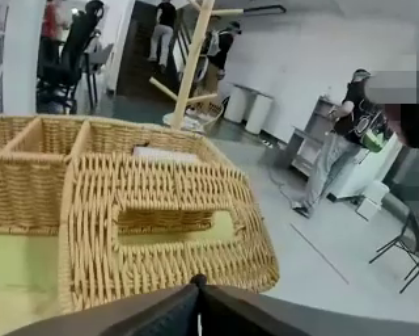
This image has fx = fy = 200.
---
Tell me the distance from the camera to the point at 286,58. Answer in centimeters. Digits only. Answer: 338
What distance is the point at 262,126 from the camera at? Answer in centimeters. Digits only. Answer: 363
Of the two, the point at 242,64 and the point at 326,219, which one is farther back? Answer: point at 242,64
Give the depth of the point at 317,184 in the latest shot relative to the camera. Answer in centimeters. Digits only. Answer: 193
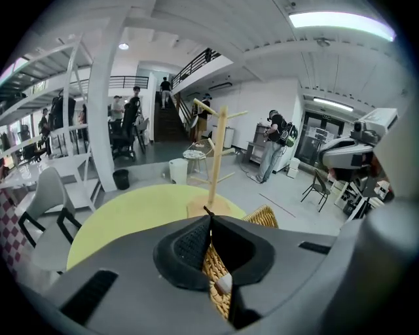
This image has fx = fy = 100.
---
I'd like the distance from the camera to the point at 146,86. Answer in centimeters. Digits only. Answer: 436
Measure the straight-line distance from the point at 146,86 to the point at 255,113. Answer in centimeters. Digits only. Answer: 645
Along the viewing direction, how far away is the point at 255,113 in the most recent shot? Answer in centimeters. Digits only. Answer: 276
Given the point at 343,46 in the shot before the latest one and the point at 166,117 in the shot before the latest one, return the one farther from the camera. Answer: point at 343,46 in the shot before the latest one
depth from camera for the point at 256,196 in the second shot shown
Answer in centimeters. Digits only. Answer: 163
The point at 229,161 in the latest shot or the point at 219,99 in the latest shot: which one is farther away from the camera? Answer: point at 219,99 in the latest shot
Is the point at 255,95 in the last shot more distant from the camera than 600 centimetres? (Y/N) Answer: N
